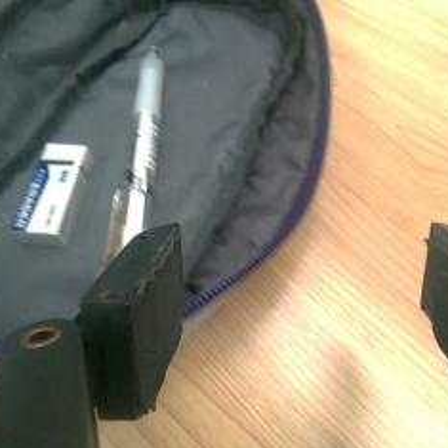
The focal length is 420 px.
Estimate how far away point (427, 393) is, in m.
0.143
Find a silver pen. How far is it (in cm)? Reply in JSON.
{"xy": [132, 195], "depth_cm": 16.5}
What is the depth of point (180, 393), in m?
0.142
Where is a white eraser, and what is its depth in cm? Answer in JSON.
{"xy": [56, 185], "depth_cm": 16.4}
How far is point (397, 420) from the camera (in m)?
0.139
